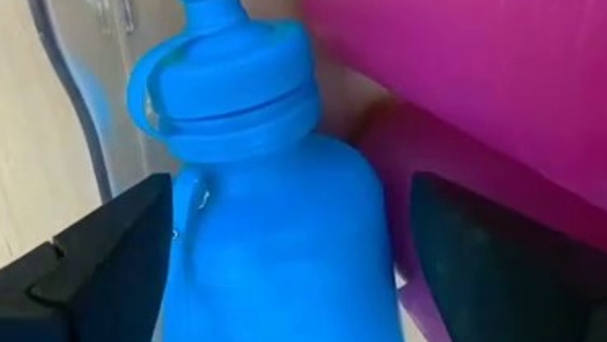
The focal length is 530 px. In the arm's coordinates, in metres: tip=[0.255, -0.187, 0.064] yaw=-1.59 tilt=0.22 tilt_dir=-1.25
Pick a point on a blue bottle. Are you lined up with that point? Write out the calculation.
Blue bottle: pixel (275, 287)
Where the gripper would land: (292, 184)
Offset right in the picture ≈ -0.006 m
Offset up in the picture ≈ -0.020 m
Picture right, in the arm's axes = (cos(yaw), sin(yaw)) = (cos(-1.59), sin(-1.59)) = (-0.019, -1.000)
Picture up, in the arm's axes = (-sin(yaw), cos(yaw)) = (1.000, -0.019)
Move = offset right × picture right + offset up × picture up = -0.006 × (-0.019, -1.000) + (-0.020) × (1.000, -0.019) = (-0.020, 0.006) m
Target = tip + move = (0.255, -0.187) + (-0.020, 0.006) = (0.235, -0.181) m
Distance to move = √((-0.020)² + 0.006²) = 0.021 m
Lined up (within 0.02 m)? 0.021 ≥ 0.02, so no
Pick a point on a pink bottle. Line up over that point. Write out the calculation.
Pink bottle: pixel (545, 26)
Where the gripper would land: (292, 184)
Offset right in the picture ≈ 0.028 m
Offset up in the picture ≈ 0.038 m
Picture right, in the arm's axes = (cos(yaw), sin(yaw)) = (cos(-1.59), sin(-1.59)) = (-0.019, -1.000)
Picture up, in the arm's axes = (-sin(yaw), cos(yaw)) = (1.000, -0.019)
Move = offset right × picture right + offset up × picture up = 0.028 × (-0.019, -1.000) + 0.038 × (1.000, -0.019) = (0.037, -0.029) m
Target = tip + move = (0.255, -0.187) + (0.037, -0.029) = (0.292, -0.216) m
Distance to move = √(0.037² + (-0.029)²) = 0.047 m
Lined up already (within 0.02 m)? 0.047 ≥ 0.02, so no
